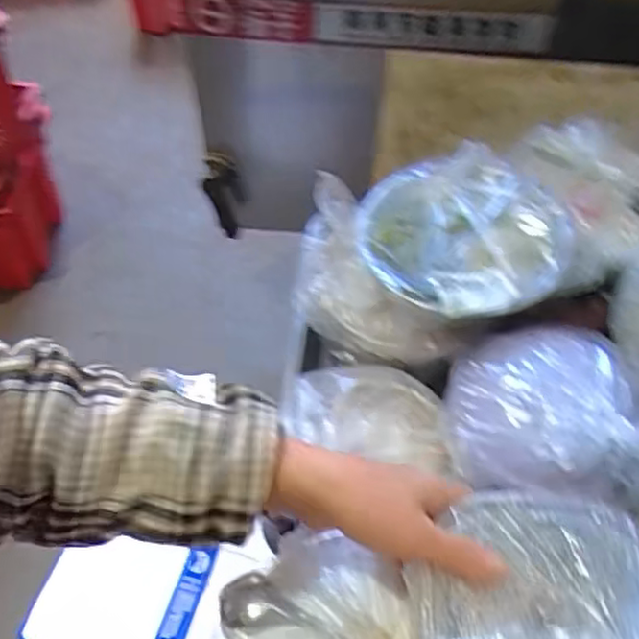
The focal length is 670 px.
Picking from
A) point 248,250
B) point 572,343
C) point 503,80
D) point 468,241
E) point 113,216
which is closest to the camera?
point 572,343

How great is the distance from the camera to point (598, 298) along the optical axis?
59.5 centimetres

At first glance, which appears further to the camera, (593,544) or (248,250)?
(248,250)

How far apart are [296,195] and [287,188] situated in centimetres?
2.5

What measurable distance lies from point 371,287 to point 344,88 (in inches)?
55.77

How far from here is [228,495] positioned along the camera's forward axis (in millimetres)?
366

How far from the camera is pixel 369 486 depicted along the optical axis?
0.376m

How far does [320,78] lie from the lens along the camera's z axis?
6.022 ft

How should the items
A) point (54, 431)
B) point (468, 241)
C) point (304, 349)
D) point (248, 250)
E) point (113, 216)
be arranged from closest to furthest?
point (54, 431) → point (468, 241) → point (304, 349) → point (248, 250) → point (113, 216)

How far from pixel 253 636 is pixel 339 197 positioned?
37.7 centimetres

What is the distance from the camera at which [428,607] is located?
36.6 centimetres

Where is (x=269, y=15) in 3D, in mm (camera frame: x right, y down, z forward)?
(-84, -505, 1110)

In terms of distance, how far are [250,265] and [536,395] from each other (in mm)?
1373

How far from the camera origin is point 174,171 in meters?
1.994

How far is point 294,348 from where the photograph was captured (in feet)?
2.152

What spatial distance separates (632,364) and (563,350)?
9.6cm

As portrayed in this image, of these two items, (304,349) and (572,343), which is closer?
(572,343)

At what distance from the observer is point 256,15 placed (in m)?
1.112

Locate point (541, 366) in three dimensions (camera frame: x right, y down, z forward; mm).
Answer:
(157, 33, 472)

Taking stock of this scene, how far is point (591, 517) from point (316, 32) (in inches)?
37.37

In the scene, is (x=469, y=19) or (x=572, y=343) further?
(x=469, y=19)

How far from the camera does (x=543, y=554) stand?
0.392 metres

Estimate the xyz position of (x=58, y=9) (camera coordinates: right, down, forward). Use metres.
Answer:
(-0.905, -1.075, 2.310)
